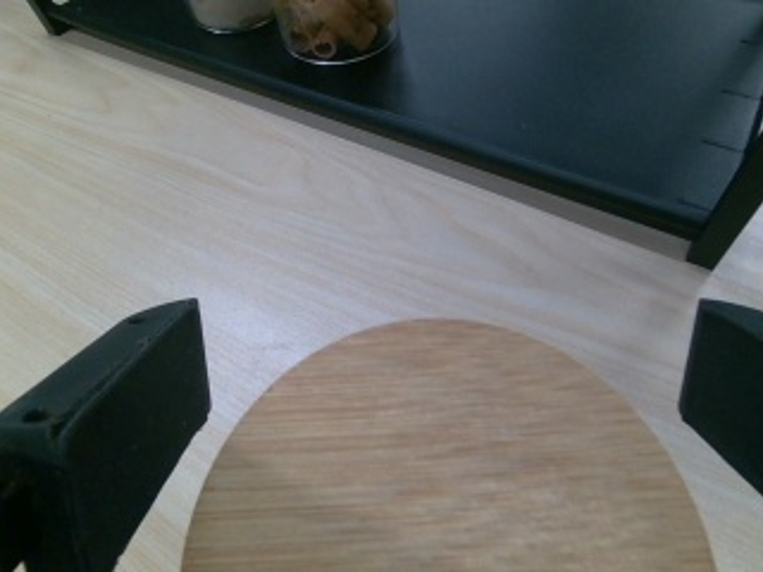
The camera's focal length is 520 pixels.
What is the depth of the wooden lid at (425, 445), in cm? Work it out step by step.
True size: about 6.2 cm
Endpoints: (224, 446), (658, 444)
Apparent size = sqrt((658 - 224)^2 + (446 - 444)^2) = 434 px
Distance = focal length * true size / apparent size = 520 * 6.2 / 434 = 7.4 cm
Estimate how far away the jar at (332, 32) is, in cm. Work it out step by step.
True size: about 6.1 cm
Endpoints: (280, 32), (396, 32)
Apparent size = 396 - 280 = 116 px
Distance = focal length * true size / apparent size = 520 * 6.1 / 116 = 27.3 cm
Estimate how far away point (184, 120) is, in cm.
26.4
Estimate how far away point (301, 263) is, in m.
0.20
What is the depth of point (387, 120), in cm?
23.2
